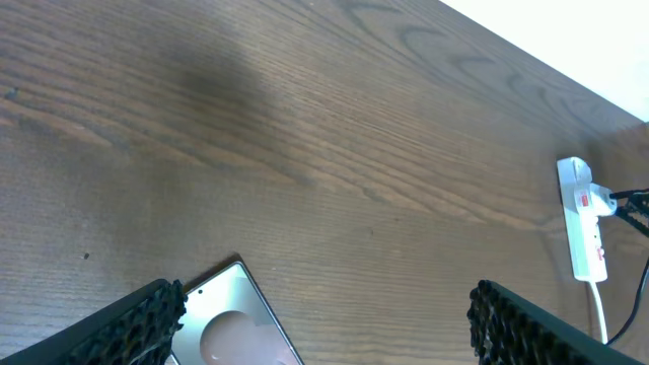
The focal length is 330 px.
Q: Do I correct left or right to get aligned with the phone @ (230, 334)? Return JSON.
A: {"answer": "left"}
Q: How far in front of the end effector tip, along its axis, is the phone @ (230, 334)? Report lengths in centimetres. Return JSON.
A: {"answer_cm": 11.5}
